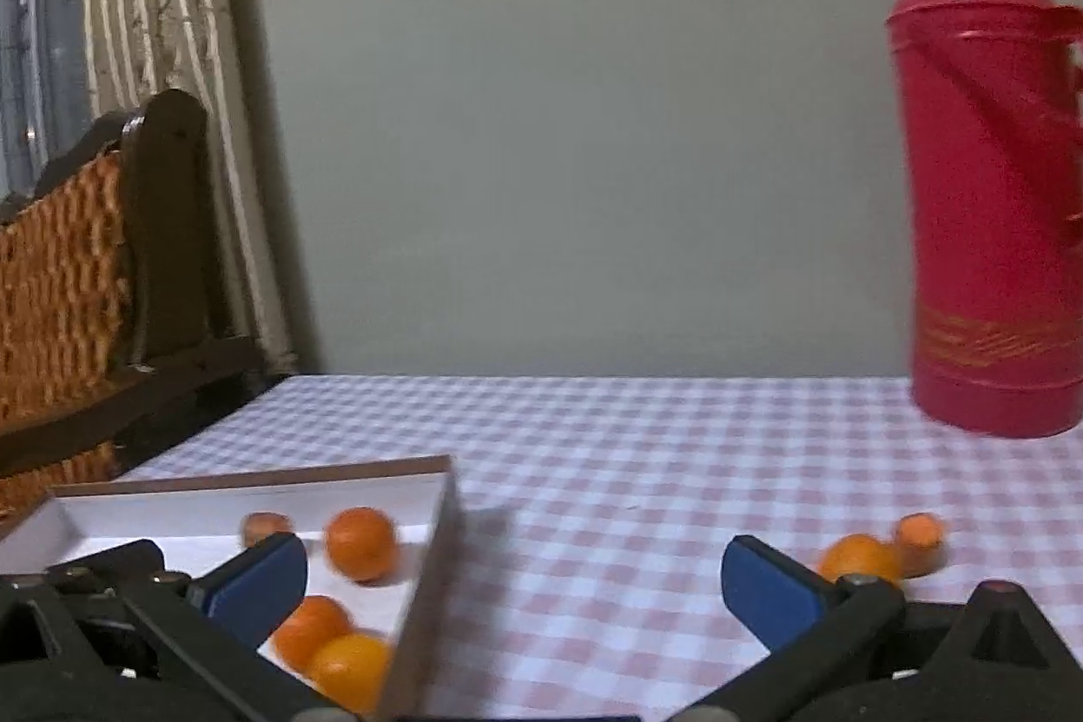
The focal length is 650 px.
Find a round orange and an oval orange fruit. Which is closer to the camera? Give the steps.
Round orange: at (360, 535), depth ≈ 32.3 cm
Oval orange fruit: at (858, 551), depth ≈ 23.1 cm
Depths: 23.1 < 32.3
Answer: oval orange fruit
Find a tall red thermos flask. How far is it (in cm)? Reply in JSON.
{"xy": [1012, 171], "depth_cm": 29.5}
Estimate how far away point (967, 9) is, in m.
0.277
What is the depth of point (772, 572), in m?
0.112
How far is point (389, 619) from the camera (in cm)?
30.0
